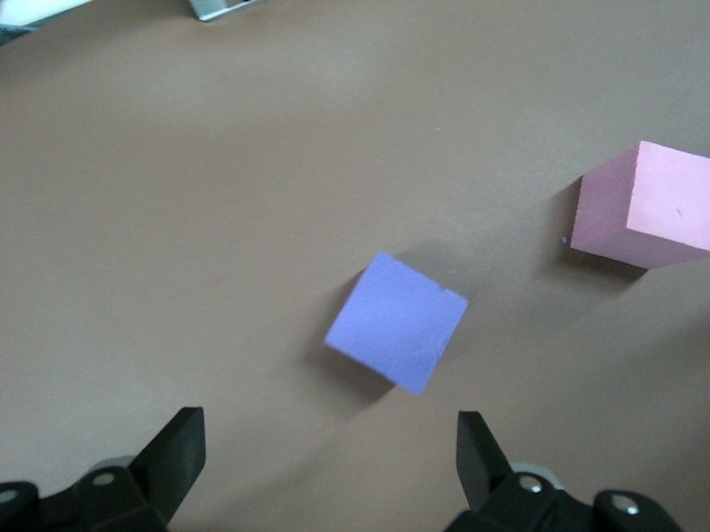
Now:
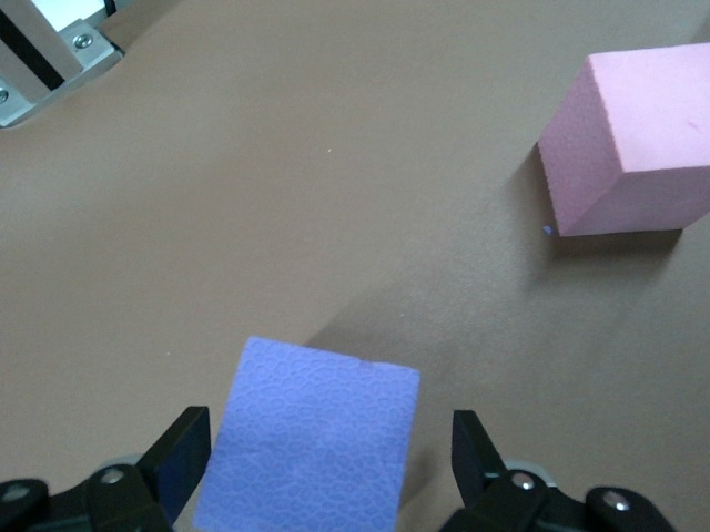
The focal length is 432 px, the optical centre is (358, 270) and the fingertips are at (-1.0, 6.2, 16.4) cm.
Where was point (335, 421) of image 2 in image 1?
[415, 313]
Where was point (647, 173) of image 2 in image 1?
[638, 232]
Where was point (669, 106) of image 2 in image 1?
[672, 195]
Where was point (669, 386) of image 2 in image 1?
[594, 360]
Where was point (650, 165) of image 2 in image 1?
[642, 229]
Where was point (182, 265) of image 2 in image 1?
[312, 179]
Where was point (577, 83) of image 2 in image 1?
[625, 154]
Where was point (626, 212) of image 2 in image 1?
[617, 248]
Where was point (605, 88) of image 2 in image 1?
[640, 168]
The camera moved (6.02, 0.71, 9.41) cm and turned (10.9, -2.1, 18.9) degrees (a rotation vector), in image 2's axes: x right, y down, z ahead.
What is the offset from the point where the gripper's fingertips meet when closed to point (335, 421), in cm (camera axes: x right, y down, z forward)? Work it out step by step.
Same point in image 1: (415, 313)
Lens distortion: small
Without the rotation = (415, 313) rotated by (-10.9, 2.1, -18.9) degrees = (458, 373)
Shift in x = 458 - 335 = 123 px
Pixels from centre = 458 - 358 = 100 px
Depth = (focal length · move right - pixels from centre · move ahead) / shift = (432 · 6.02 - 100 · 9.41) / 123 = (2600.64 - 941) / 123 = 1659.64 / 123 = 13.5 cm
Right of the camera = (x - centre x) · depth / focal length = (335 - 358) · 13.5 / 432 = -0.7 cm
Down from the camera = (y - centre y) · depth / focal length = (421 - 270) · 13.5 / 432 = 4.7 cm
From the fingertips = (right, down, depth) - fingertips = (-0.7, 4.7, 13.5) - (-1.0, 6.2, 16.4) = (0.3, -1.5, -2.9) cm
Is that point where the fingertips would close? maybe
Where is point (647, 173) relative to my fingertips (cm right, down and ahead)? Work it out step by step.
Same point in image 1: (638, 232)
Lens distortion: small
Without the rotation = (638, 232) rotated by (-10.9, 2.1, -18.9) degrees = (641, 221)
Shift in y = 221 - 173 = 48 px
Pixels from centre = 221 - 270 = -49 px
Depth = (focal length · move down - pixels from centre · move ahead) / shift = (432 · 0.71 - (-49) · 9.41) / 48 = (306.72 - (-461.09)) / 48 = 767.81 / 48 = 16.0 cm
Right of the camera = (x - centre x) · depth / focal length = (647 - 358) · 16.0 / 432 = 10.7 cm
Down from the camera = (y - centre y) · depth / focal length = (173 - 270) · 16.0 / 432 = -3.6 cm
From the fingertips = (right, down, depth) - fingertips = (10.7, -3.6, 16.0) - (-1.0, 6.2, 16.4) = (11.7, -9.8, -0.4) cm
Is that point where the fingertips would close? no
